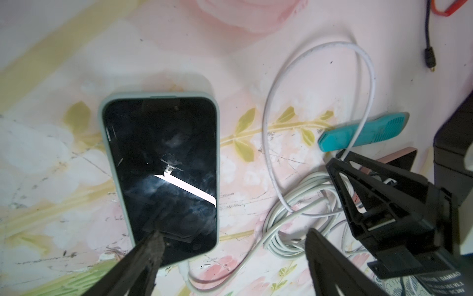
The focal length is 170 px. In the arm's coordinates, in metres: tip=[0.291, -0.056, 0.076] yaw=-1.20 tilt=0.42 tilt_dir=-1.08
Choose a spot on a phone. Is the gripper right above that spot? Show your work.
Phone: pixel (160, 130)
Going straight down, the gripper lands at: (208, 183)
Error right in the image ≈ -0.030 m
Error up in the image ≈ 0.048 m
Image right, in the arm's axes = (cos(yaw), sin(yaw)) = (cos(-1.20), sin(-1.20)) = (0.362, -0.932)
Image up, in the arm's axes = (-sin(yaw), cos(yaw)) = (0.932, 0.362)
Move = error right · image right + error up · image up = -0.030 · (0.362, -0.932) + 0.048 · (0.932, 0.362) = (0.034, 0.045) m
Target = tip + move = (0.291, -0.056) + (0.034, 0.045) = (0.325, -0.011) m
Distance to move = √(0.034² + 0.045²) = 0.056 m
Lined up (within 0.02 m)? 0.056 ≥ 0.02, so no
